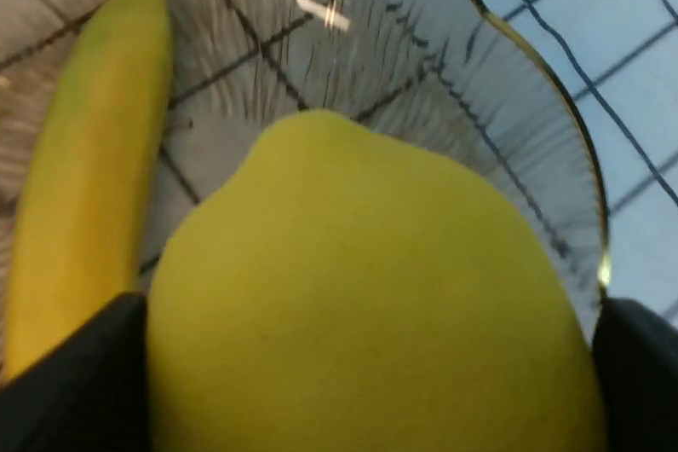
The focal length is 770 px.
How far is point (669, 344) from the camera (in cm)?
9.9
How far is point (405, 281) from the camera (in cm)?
9.4
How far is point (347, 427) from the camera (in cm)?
8.8
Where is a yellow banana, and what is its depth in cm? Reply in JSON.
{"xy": [89, 162], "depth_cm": 20.1}
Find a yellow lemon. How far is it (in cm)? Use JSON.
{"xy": [366, 289], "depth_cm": 9.3}
